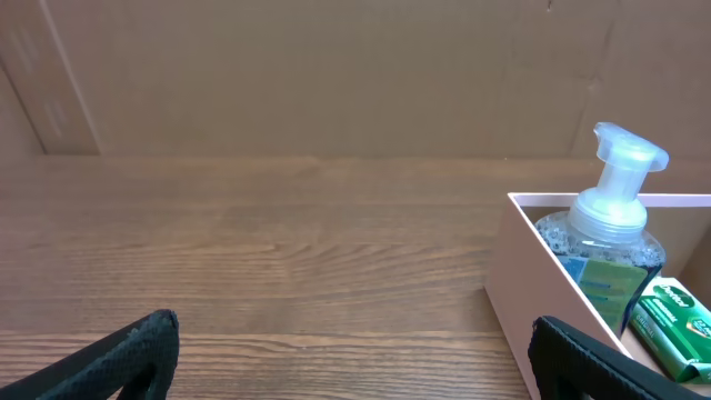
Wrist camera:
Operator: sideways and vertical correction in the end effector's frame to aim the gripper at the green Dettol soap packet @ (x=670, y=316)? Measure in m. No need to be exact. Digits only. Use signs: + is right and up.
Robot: 0.24, -0.13
